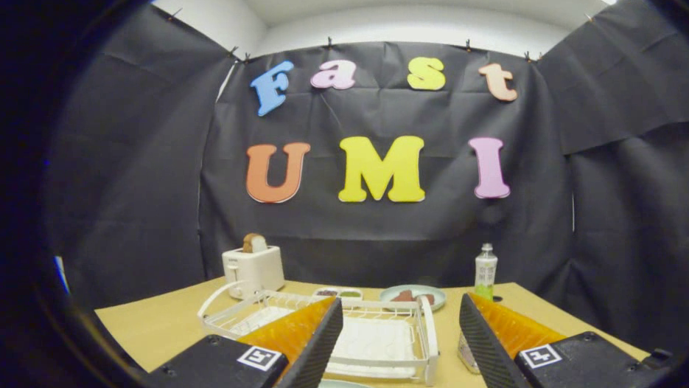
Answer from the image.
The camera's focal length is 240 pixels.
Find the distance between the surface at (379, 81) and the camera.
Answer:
1039 millimeters, roughly.
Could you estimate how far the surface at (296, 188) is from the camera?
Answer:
It's 1012 millimeters away.
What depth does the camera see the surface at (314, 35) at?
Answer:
The camera is 1189 millimeters from the surface at (314, 35).
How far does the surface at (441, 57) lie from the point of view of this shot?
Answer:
The depth is 1016 millimeters.
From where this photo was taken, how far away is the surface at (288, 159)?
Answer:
The depth is 1039 millimeters.
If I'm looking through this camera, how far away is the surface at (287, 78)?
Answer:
1116 millimeters.
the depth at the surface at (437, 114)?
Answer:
Estimated at 969 millimeters.
